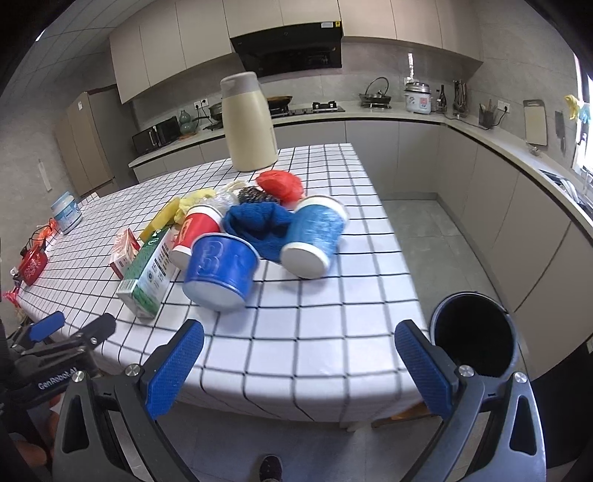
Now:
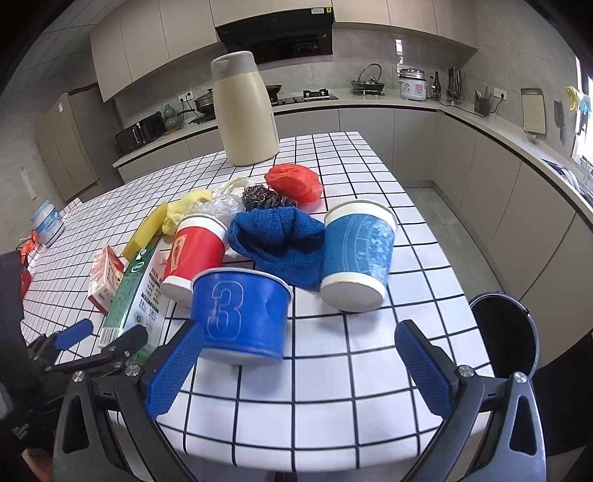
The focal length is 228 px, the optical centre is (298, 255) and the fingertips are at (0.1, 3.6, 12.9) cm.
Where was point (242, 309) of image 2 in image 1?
[220, 257]
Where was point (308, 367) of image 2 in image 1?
[267, 314]
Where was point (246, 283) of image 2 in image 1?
[225, 243]
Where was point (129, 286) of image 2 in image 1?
[145, 253]
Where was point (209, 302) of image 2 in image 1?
[200, 254]
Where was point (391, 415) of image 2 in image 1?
[325, 356]
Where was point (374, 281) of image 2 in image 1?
[315, 249]
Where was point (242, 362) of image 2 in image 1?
[221, 309]
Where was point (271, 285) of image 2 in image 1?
[243, 247]
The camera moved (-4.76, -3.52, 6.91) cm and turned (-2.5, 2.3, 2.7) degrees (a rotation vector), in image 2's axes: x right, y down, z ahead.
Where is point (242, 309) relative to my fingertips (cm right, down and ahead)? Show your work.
Same point in image 1: (220, 257)
Lens distortion: small
Corrected for the turn = (220, 257) rotated by (2.5, -2.3, -2.7) degrees = (210, 251)
Disparity in y = 251 - 309 = -58 px
Pixels from centre = 251 - 255 = -4 px
Depth = (focal length * move down - pixels from centre * move ahead) / disparity = (228 * (-3.52) - (-4) * 6.91) / (-58) = (-802.56 - (-27.64)) / (-58) = -774.92 / (-58) = 13.4 cm
Right of the camera ~ -3.4 cm
Down from the camera ~ 3.3 cm
From the fingertips = (right, down, depth) - fingertips = (-3.4, 3.3, 13.4) - (0.1, 3.6, 12.9) = (-3.5, -0.3, 0.5) cm
If I closed now, would that point be between the fingertips? maybe
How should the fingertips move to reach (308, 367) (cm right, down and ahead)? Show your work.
Same point in image 1: (267, 314)
Lens distortion: too large to triangulate
Depth ~ 16.6 cm
Right of the camera ~ 0.8 cm
Down from the camera ~ 8.9 cm
From the fingertips = (right, down, depth) - fingertips = (0.8, 8.9, 16.6) - (0.1, 3.6, 12.9) = (0.7, 5.3, 3.7) cm
If I closed now, would that point be between the fingertips? no
